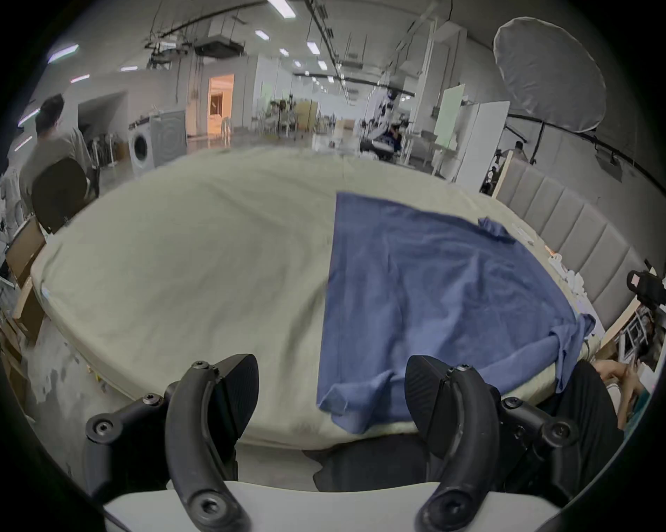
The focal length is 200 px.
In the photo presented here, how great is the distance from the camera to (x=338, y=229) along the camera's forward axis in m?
0.33

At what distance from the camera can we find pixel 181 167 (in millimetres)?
591

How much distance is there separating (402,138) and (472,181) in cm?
291.2

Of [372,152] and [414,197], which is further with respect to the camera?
[372,152]

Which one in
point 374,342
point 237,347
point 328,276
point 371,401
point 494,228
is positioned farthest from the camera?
point 494,228

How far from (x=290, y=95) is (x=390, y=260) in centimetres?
786.9

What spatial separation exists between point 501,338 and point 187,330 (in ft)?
1.24

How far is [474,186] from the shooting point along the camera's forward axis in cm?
235.8

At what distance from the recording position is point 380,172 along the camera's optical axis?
735mm

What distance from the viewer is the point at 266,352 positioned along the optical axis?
15.9 centimetres

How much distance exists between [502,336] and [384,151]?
413.4 cm

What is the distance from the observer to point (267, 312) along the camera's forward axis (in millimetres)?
191

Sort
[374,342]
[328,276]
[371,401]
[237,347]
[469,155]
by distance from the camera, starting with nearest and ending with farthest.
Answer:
[371,401]
[237,347]
[374,342]
[328,276]
[469,155]

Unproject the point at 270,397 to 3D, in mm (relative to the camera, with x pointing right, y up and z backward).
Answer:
(-49, -103, -130)

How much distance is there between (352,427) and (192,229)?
35.4 centimetres

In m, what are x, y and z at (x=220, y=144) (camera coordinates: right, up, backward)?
(-2.671, 2.895, -3.704)

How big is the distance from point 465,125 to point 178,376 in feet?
14.81

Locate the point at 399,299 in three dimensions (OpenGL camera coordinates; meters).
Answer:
(0.078, -0.040, -0.224)

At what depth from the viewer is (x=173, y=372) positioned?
122 mm

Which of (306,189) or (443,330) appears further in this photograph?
(306,189)

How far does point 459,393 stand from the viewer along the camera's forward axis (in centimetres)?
5.7

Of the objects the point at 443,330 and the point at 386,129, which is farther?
the point at 386,129

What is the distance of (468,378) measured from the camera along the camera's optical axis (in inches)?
2.39
